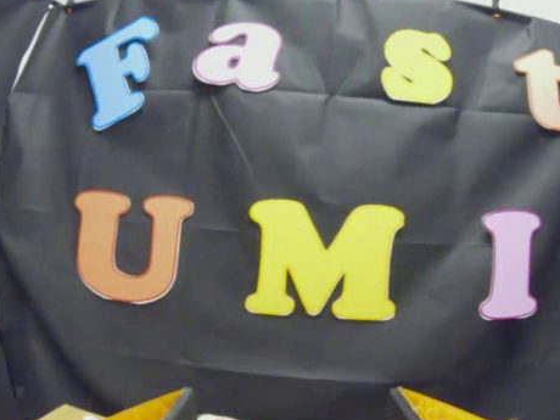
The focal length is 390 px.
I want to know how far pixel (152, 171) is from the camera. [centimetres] 97.3 centimetres
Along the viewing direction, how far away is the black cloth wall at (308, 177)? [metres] 0.924 metres
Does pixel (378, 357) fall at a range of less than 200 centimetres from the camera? Yes
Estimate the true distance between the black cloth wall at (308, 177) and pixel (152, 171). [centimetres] 40.0 centimetres
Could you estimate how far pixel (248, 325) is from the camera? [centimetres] 89.3 centimetres
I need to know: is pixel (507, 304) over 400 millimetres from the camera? Yes
